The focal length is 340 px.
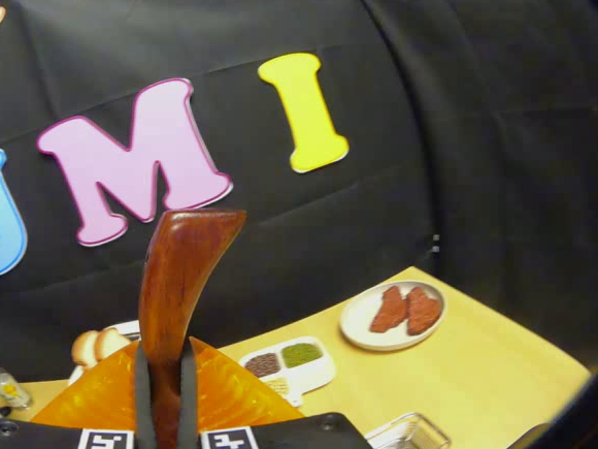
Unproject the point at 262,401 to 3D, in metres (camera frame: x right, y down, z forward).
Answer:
(-0.005, 0.065, 0.094)

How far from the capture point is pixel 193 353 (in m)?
0.12

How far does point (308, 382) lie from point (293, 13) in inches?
35.15

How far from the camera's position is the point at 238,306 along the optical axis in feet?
2.46

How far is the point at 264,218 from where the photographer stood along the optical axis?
0.74 metres

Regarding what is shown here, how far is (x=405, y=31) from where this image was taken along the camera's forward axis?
29.60 inches

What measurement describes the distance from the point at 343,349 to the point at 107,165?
0.62 metres

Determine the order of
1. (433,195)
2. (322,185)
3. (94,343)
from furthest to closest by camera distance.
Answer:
(433,195), (322,185), (94,343)

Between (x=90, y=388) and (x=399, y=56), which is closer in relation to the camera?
(x=90, y=388)

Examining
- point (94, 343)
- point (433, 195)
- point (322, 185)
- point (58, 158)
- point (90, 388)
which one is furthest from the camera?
point (433, 195)

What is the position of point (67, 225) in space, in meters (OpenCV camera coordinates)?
(-0.482, 0.012, 0.573)

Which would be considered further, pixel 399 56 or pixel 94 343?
pixel 399 56

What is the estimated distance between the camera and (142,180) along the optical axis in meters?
0.62

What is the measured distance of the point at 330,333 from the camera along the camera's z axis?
2.042 ft

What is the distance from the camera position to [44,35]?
45.5cm

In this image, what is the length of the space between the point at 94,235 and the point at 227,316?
14.71 inches

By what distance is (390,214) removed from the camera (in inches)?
34.95

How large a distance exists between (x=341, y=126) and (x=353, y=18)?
1.221 feet

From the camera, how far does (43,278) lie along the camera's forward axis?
1.866ft

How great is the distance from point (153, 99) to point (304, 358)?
2.140 feet

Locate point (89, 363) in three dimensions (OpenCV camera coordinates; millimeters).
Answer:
(-276, 245, 372)

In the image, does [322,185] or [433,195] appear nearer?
[322,185]

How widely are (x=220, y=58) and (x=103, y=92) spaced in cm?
27.5
